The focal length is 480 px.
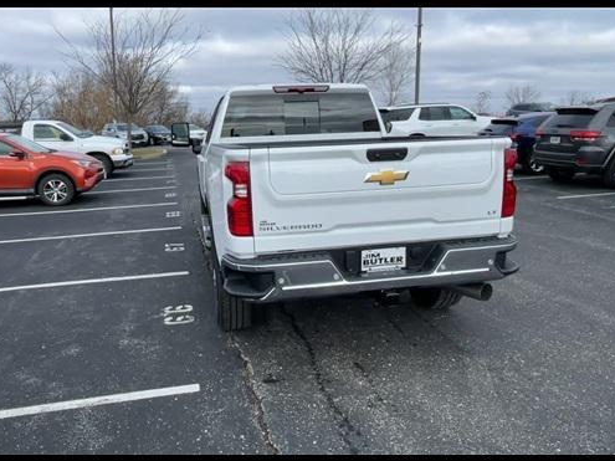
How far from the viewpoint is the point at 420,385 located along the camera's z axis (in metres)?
3.27

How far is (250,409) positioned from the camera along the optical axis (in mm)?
2996

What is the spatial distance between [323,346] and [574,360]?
1841 millimetres

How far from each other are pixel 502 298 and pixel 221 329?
9.10 ft

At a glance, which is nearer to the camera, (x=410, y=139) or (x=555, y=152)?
(x=410, y=139)

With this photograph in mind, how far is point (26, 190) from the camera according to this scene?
10462mm

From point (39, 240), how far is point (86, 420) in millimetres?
5638

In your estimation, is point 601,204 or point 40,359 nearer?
point 40,359

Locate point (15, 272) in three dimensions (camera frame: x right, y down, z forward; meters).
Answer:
(-3.67, 0.53, 5.97)

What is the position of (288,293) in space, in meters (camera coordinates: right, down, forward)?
(-0.12, 0.41, 3.14)

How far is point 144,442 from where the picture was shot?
2677mm

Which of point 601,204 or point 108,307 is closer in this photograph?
point 108,307

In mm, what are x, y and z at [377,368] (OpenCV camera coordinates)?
(501, 998, 3523)

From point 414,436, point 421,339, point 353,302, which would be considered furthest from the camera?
point 353,302

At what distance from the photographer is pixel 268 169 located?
3.04 metres

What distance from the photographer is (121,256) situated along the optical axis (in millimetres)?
6611

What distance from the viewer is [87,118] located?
44.4 metres

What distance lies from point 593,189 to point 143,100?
70.2 ft

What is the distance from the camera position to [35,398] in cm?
317

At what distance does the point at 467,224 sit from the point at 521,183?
989 centimetres

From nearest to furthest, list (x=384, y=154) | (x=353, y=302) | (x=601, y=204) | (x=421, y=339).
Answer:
(x=384, y=154) → (x=421, y=339) → (x=353, y=302) → (x=601, y=204)

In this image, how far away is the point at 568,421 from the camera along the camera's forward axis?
2.84 m

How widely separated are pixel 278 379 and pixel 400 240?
4.20 feet
